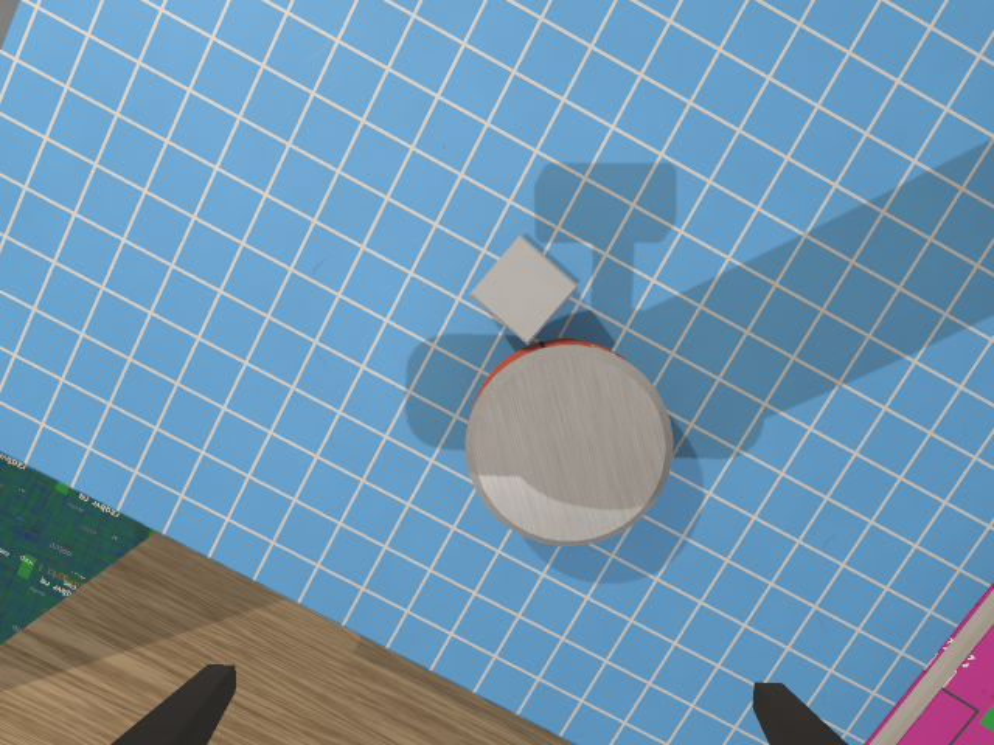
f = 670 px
> Do I correct left or right to get aligned with the can?
right
> Do I correct left or right to get aligned with pixel (395, 109)?
left
> Do I correct left or right to get aligned with pixel (836, 536)?
right
> Do I correct left or right to get aligned with pixel (553, 452)?
right
> Determine if the end effector, advanced 40 cm along its pointing direction, would still be short of the cube. Write 1 for yes and 0 for no.
0
> Estimate the sideways and vertical offset of the cube from the gripper's line of sight.
right: 0.9 cm, then up: 5.1 cm
